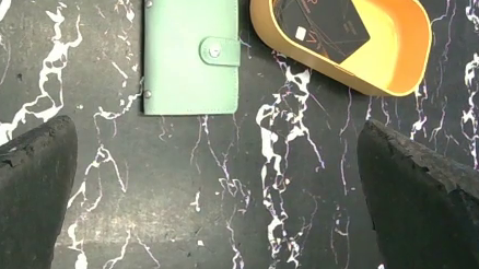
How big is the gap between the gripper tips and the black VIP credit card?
About 29.9cm.

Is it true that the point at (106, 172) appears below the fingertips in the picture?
Yes.

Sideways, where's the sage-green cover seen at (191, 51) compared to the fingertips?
2.3cm left.

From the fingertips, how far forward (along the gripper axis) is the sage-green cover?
Approx. 17.6cm.

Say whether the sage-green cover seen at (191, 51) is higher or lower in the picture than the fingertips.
Higher.

